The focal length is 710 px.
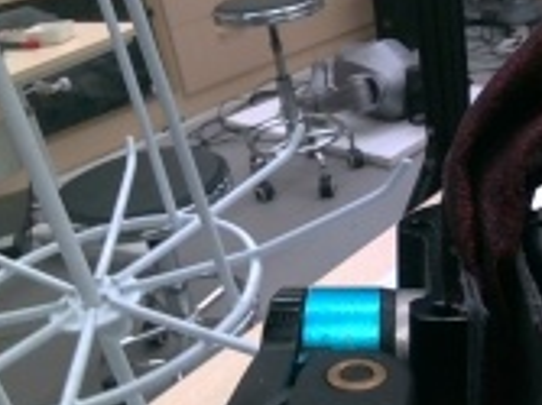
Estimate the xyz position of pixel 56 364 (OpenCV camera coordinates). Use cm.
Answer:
(-49.4, 38.6, 177.5)

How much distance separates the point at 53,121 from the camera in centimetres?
277.2

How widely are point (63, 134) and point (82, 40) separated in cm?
119.7

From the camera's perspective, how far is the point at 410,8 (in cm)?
321.7

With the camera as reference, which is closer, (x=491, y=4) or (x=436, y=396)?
(x=436, y=396)

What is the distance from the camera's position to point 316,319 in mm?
87

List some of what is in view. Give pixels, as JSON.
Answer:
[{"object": "band", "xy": [520, 215]}]

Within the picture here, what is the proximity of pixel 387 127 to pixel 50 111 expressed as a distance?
1.227 m

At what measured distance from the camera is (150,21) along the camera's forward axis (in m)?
2.915

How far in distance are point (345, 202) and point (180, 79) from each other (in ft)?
3.932

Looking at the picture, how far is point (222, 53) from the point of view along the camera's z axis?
10.390ft

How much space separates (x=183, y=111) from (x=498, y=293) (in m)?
3.057

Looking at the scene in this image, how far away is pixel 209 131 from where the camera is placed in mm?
2957

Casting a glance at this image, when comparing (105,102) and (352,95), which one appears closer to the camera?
(352,95)

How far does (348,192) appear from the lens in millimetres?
2207

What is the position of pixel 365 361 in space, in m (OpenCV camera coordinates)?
(0.010, 0.017, 0.073)

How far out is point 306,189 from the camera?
230.6 cm
